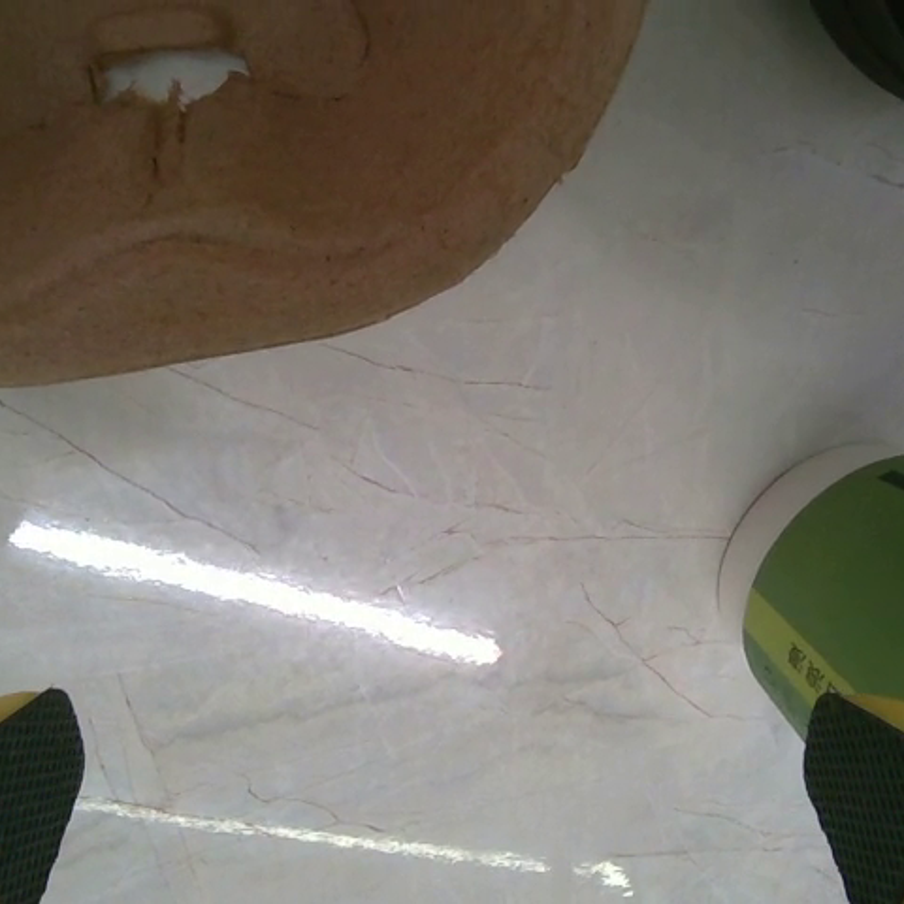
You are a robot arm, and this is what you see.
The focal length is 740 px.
**Quick check: does the brown pulp carrier @ [223, 170] need to move right to match the stationary gripper's horizontal position? (Y/N)**
Y.

**If the robot picked up the takeout coffee @ [901, 584], which way would it have to carry it in the image to reach the brown pulp carrier @ [223, 170], down or up?**
Up.

**Compared with the takeout coffee @ [901, 584], which side is the brown pulp carrier @ [223, 170] on in the image, left or right?**
Left.

